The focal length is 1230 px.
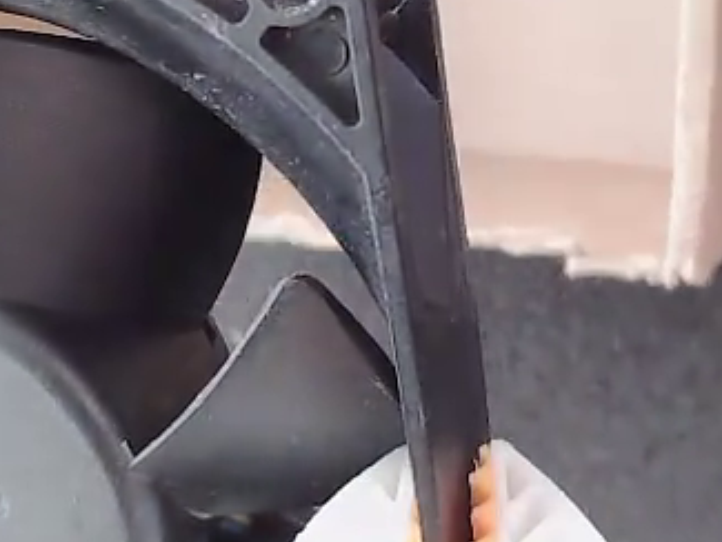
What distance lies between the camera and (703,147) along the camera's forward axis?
0.189 metres

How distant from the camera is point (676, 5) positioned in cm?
26.8

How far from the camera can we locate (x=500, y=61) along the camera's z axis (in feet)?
0.952

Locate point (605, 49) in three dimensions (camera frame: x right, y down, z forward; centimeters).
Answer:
(5.7, -5.2, 27.8)

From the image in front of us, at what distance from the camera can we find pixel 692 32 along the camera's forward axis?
18.4cm

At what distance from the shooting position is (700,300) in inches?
11.01

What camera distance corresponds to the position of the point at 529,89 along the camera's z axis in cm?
28.9

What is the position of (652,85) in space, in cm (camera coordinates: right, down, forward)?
(6.7, -4.3, 27.5)

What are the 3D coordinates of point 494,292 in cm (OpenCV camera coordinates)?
(3.3, 0.5, 30.2)

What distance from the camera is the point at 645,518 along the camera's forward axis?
0.297 meters

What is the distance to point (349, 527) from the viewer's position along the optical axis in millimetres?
131

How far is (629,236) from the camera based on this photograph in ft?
0.720
